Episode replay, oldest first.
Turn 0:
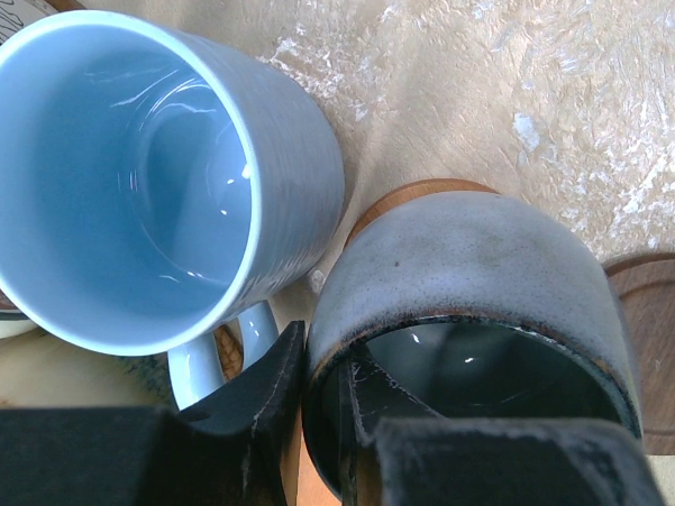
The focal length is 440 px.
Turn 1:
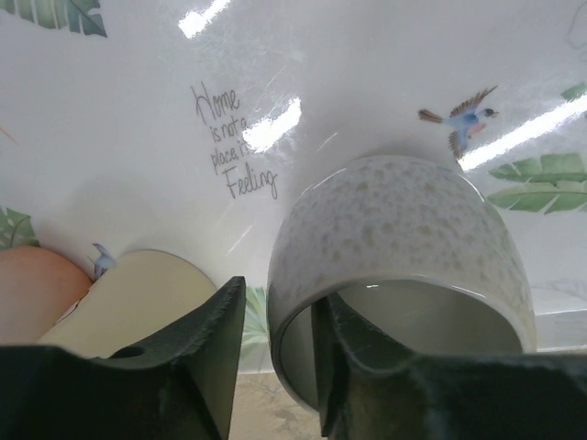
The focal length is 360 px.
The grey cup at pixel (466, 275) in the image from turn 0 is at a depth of 98 mm.
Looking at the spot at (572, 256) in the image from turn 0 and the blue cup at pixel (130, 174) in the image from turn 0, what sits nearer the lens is the spot at (572, 256) in the image from turn 0.
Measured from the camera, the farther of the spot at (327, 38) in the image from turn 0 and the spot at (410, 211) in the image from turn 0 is the spot at (327, 38) in the image from turn 0.
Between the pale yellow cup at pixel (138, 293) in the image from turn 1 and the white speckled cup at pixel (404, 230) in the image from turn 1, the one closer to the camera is the white speckled cup.
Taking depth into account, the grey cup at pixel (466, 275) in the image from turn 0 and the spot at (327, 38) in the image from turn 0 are 135 mm apart.
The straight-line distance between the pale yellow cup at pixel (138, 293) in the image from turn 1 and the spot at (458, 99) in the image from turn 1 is 181 mm.
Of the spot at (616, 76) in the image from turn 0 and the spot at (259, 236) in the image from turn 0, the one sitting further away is the spot at (616, 76) in the image from turn 0.
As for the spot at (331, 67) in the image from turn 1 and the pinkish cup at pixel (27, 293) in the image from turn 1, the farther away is the pinkish cup at pixel (27, 293) in the image from turn 1.
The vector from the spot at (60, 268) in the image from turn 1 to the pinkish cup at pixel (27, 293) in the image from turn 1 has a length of 26 mm.
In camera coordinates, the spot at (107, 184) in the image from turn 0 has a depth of 175 mm.
